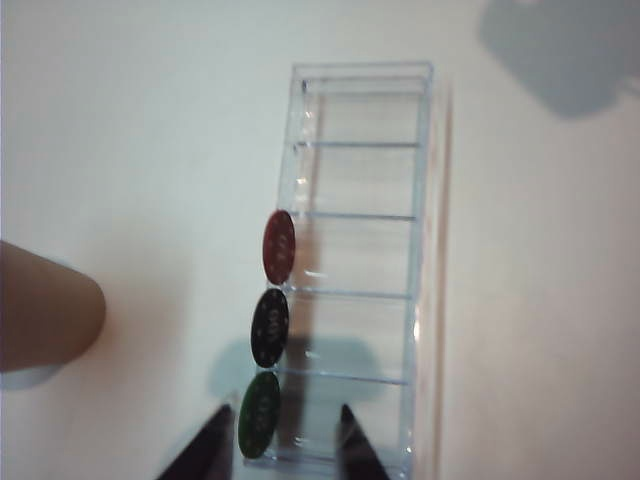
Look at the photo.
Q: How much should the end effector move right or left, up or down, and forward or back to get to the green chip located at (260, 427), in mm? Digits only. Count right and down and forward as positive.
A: [-23, 97, 77]
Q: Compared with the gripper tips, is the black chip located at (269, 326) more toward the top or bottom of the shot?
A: top
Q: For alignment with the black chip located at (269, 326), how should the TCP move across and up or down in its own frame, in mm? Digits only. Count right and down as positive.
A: [-20, 61]
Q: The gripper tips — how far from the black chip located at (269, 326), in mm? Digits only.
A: 122
